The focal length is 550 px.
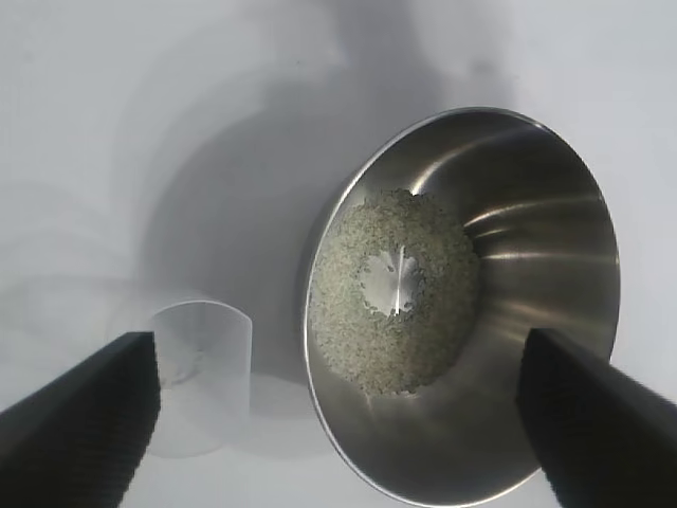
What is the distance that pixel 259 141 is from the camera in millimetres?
336

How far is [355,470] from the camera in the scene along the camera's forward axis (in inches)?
9.64

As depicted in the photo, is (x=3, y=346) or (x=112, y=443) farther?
(x=3, y=346)

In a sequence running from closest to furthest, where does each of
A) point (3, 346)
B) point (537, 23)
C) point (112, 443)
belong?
point (112, 443) < point (3, 346) < point (537, 23)

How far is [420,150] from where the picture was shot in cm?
34.0

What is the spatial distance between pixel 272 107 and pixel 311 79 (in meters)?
0.033

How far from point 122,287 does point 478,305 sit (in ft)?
0.799

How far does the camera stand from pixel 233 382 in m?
0.336

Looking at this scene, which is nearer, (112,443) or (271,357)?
(112,443)

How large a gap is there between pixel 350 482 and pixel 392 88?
0.271m

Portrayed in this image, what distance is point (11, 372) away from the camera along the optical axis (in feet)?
0.923

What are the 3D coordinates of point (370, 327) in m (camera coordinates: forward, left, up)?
(0.370, -0.017, -0.059)

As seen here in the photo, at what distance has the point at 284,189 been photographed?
0.344 meters

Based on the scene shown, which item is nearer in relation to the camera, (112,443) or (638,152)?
(112,443)

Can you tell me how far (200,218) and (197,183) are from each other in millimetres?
21

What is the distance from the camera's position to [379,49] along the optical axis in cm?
36.8

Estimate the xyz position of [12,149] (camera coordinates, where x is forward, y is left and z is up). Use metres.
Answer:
(0.278, 0.168, 0.046)

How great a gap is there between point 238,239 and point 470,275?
17.3 centimetres

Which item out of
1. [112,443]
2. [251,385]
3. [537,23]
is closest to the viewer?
[112,443]

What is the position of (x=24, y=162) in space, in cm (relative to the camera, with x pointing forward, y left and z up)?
(28.1, 16.4, 4.0)

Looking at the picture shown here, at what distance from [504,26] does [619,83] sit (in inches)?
5.06

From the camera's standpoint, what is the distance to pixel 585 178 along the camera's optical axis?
0.312 meters

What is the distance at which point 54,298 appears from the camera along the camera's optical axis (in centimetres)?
29.0
